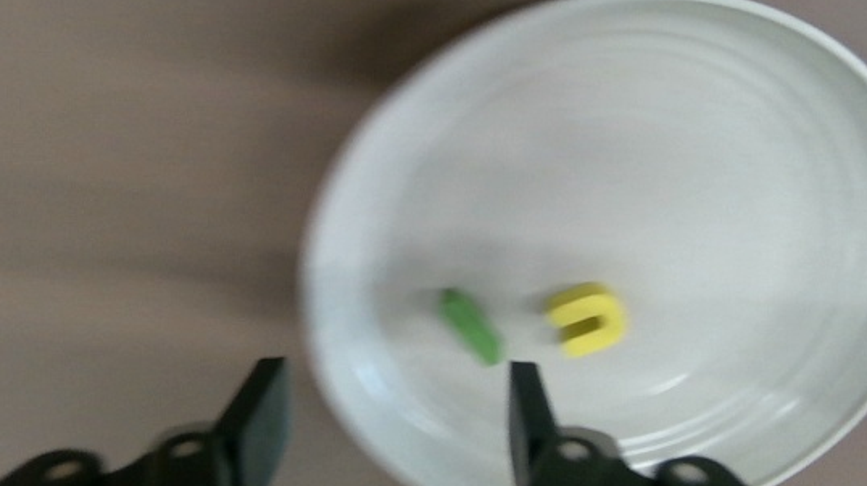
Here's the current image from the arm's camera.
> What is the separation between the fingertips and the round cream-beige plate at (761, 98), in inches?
5.5 inches
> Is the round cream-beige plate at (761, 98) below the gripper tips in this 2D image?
no
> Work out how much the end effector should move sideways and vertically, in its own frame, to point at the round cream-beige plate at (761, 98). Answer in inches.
4.3 inches to the right, 3.0 inches up
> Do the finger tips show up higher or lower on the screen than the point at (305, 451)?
higher
